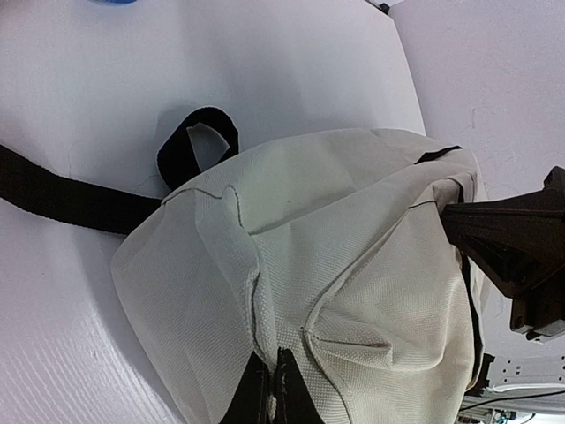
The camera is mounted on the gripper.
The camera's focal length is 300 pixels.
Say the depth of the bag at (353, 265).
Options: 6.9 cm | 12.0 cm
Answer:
12.0 cm
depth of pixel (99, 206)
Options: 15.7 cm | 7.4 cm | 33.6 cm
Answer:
15.7 cm
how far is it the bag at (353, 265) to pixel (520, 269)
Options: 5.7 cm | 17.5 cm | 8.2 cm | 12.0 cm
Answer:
12.0 cm
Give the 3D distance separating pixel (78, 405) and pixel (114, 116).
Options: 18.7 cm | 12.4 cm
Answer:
18.7 cm
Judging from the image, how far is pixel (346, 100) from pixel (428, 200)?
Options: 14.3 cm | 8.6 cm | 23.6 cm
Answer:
23.6 cm
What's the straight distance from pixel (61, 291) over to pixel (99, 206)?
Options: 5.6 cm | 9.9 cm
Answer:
5.6 cm
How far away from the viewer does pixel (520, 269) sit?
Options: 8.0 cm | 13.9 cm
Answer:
13.9 cm
